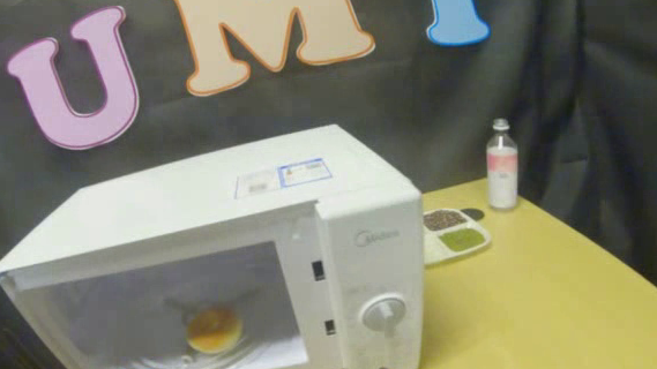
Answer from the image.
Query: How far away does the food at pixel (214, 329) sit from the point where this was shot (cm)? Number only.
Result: 42.9
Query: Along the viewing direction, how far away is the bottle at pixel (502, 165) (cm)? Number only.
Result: 64.3
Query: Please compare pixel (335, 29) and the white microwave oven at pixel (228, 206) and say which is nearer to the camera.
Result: white microwave oven at pixel (228, 206)
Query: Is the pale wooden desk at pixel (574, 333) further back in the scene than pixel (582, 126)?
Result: No.
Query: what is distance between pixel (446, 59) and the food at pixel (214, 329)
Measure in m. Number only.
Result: 0.712
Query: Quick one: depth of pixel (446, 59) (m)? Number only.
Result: 0.716
